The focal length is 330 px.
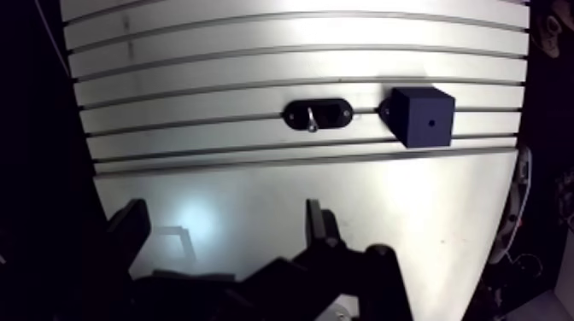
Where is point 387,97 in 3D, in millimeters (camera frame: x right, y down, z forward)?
(160, -111, 482)

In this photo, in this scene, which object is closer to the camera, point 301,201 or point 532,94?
point 301,201

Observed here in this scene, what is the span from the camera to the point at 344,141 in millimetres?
516

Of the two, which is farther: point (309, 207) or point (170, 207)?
point (170, 207)

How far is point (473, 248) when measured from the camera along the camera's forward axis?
607 mm

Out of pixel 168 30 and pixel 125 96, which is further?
pixel 125 96

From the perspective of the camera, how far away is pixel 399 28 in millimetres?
435

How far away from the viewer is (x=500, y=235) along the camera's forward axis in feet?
1.98

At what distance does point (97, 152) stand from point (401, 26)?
0.54 m

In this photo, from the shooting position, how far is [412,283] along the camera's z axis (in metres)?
0.64

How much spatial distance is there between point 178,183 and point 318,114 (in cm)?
25.3

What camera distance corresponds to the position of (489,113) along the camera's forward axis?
1.614 ft

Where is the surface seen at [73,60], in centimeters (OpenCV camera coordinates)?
(-34.7, -18.1, 43.8)

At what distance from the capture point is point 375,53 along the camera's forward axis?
452 millimetres

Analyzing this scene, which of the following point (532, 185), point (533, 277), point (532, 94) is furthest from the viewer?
point (533, 277)

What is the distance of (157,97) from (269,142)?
0.19 m

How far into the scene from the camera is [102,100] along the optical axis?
470 millimetres

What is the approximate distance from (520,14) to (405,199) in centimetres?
40.5

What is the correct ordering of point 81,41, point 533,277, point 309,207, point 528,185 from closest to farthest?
point 309,207 → point 81,41 → point 528,185 → point 533,277

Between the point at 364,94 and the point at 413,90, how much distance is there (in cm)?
7.7

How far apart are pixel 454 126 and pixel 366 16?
0.24 meters

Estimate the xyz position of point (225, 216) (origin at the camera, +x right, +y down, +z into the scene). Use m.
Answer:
(-0.101, 0.081, 0.557)

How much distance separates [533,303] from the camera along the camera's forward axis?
2.19 meters
